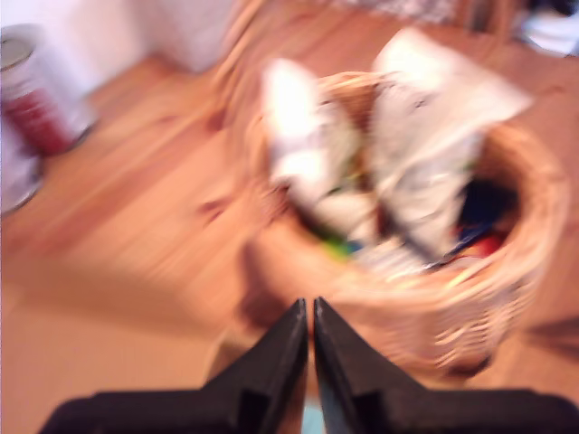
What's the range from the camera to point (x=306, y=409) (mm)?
284 millimeters
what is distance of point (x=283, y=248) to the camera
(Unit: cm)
23.0 centimeters
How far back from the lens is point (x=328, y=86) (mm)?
320 millimeters
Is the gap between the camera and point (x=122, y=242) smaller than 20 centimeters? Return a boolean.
false
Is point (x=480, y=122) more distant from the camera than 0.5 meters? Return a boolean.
false
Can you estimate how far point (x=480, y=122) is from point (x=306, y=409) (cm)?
22.2 centimeters
